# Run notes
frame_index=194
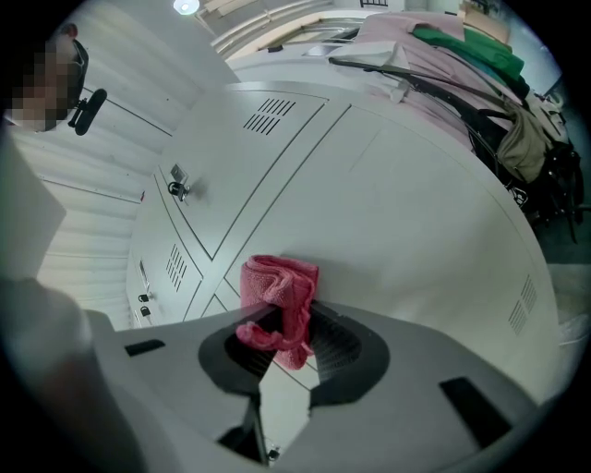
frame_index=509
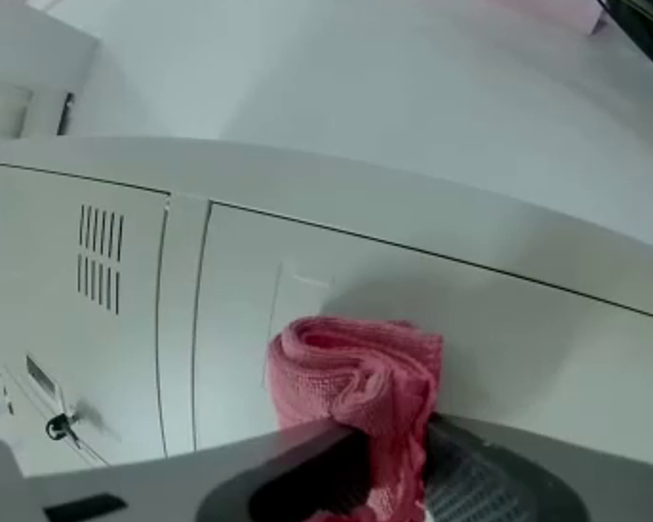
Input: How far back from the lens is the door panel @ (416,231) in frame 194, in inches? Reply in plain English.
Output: I'd say 3.8 inches.
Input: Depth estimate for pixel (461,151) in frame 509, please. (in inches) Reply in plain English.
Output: It's 19.3 inches away.
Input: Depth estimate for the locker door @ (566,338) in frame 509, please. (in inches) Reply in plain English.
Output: 3.7 inches from the camera.
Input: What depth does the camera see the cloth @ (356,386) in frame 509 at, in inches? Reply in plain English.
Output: Its depth is about 4.0 inches.
